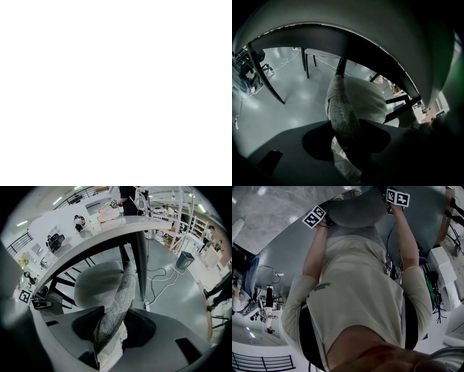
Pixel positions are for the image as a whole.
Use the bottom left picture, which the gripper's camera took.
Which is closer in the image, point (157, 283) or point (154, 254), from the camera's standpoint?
point (157, 283)

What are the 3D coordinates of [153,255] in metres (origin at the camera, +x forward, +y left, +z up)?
(0.923, -0.795, 0.520)

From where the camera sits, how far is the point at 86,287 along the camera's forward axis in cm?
37.3

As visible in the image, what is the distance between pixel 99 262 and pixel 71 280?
34.98 inches

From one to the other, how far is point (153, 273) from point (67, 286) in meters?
1.911

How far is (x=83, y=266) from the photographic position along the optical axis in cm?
133.3

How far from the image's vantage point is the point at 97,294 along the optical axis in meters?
0.337

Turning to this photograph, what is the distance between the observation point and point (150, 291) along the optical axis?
2.125ft

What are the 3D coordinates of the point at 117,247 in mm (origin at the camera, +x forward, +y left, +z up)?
(1344, -99, 891)

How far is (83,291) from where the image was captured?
1.206 ft

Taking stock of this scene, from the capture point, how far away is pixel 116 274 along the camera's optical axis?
35.8 centimetres

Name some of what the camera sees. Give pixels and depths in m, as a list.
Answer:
- rounded seat (96,282): 0.370 m

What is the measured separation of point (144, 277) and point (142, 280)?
1.07 inches

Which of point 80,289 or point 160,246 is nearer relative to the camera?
point 80,289

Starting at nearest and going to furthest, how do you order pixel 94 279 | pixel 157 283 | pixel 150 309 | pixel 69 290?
1. pixel 94 279
2. pixel 150 309
3. pixel 157 283
4. pixel 69 290

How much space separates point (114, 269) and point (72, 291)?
120.4cm

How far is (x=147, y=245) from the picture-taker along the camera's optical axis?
1.135 meters

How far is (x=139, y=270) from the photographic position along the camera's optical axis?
20.8 centimetres
